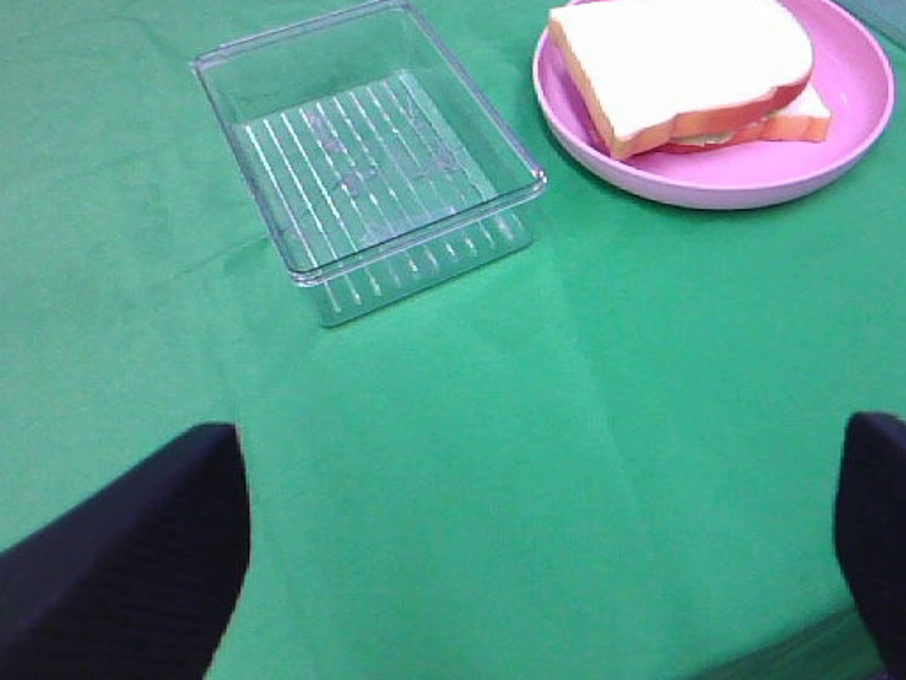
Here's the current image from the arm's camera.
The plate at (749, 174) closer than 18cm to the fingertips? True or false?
False
